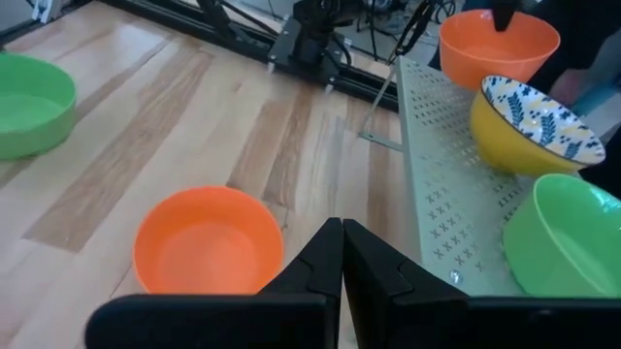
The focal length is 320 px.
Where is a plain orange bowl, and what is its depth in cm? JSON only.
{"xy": [210, 250], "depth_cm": 29.9}
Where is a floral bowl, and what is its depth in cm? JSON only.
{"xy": [511, 131], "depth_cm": 25.0}
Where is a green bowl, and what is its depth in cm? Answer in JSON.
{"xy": [37, 86], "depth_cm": 34.0}
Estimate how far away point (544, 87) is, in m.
1.029
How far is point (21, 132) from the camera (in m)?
0.274
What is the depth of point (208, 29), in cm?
52.9
